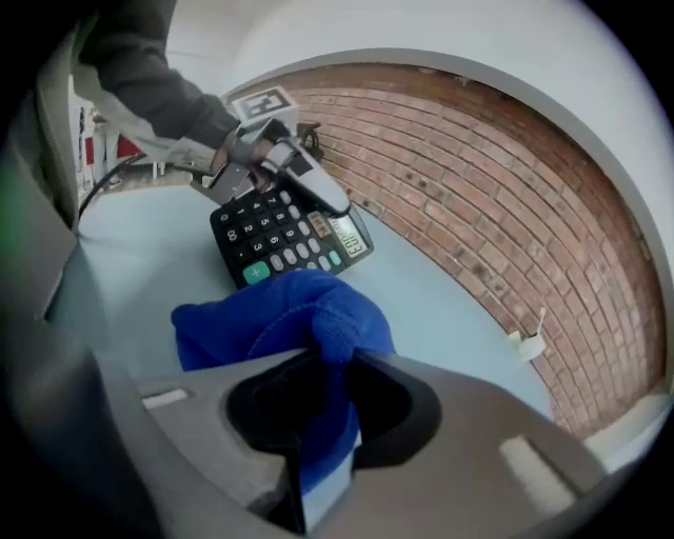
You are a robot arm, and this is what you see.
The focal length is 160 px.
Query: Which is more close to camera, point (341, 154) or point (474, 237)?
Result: point (474, 237)
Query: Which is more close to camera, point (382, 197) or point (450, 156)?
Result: point (450, 156)
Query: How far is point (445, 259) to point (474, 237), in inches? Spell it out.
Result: five inches
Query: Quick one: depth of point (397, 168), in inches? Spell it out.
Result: twenty-one inches
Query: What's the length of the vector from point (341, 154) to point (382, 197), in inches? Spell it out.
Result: twelve inches
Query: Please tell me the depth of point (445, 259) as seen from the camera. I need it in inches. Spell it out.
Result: twenty inches
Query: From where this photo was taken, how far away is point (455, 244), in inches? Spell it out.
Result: nineteen inches
